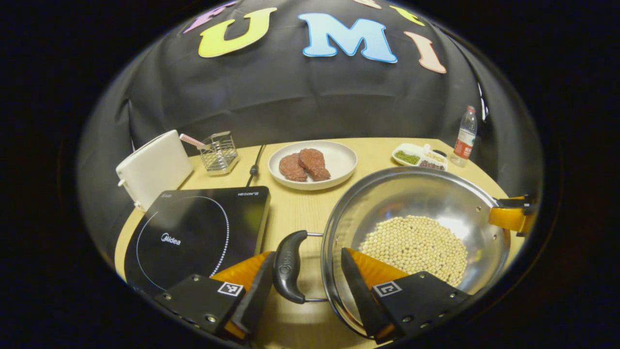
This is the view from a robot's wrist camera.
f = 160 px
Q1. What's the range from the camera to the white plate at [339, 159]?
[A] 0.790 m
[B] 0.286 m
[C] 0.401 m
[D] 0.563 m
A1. [C]

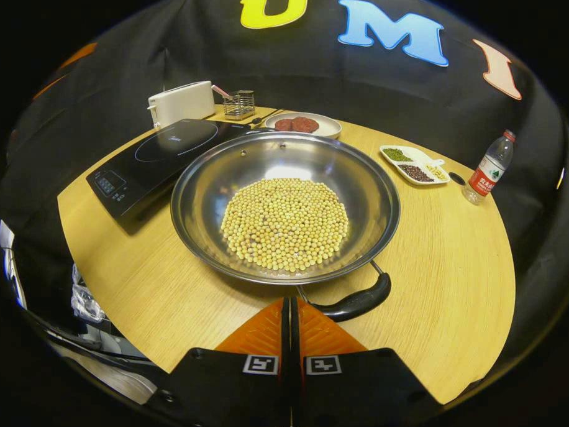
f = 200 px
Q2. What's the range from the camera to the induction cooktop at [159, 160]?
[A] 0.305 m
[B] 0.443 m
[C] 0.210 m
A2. [A]

